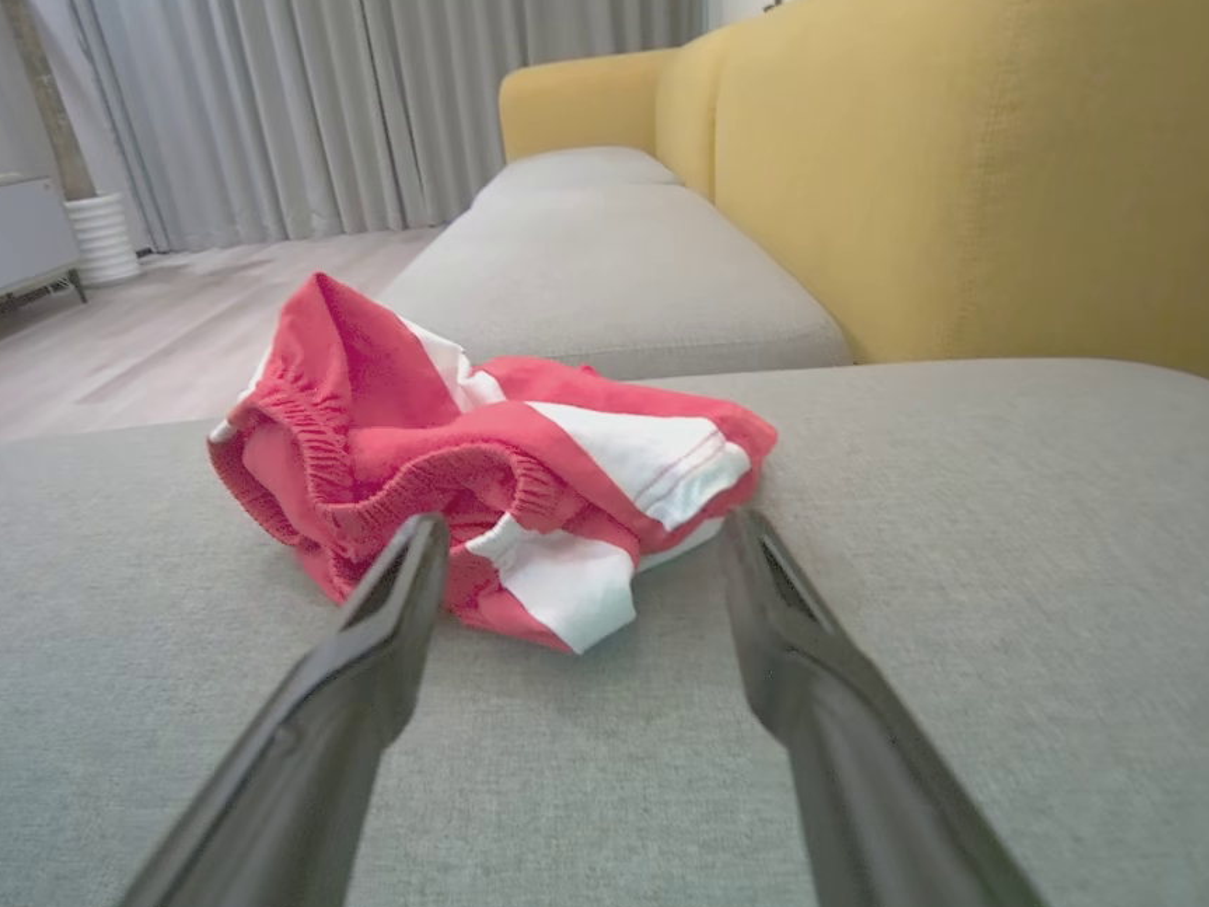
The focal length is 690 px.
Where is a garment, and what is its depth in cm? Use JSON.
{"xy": [582, 473], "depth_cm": 22.7}
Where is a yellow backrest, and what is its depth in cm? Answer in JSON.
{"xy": [1024, 115], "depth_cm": 50.8}
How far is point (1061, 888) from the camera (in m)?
0.17
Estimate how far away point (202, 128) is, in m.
3.40
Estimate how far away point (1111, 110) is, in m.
0.50
